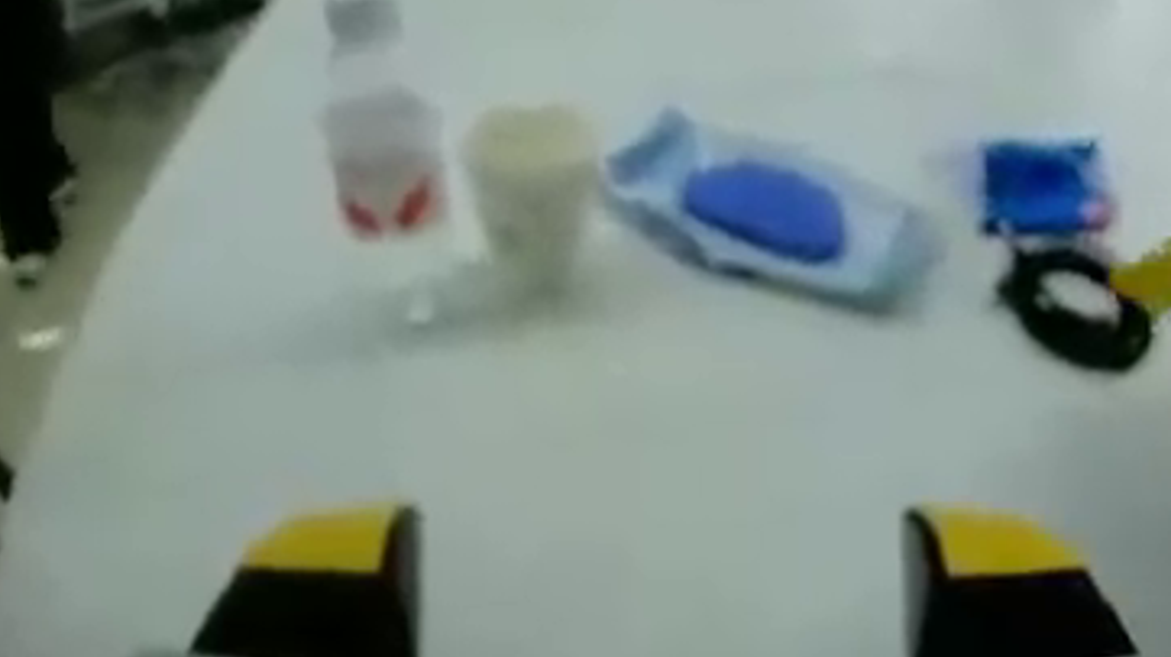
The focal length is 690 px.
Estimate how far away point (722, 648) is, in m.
0.22
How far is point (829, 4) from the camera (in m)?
0.81
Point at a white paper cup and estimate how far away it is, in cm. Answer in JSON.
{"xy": [535, 166], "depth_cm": 32.5}
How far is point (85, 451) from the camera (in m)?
0.25
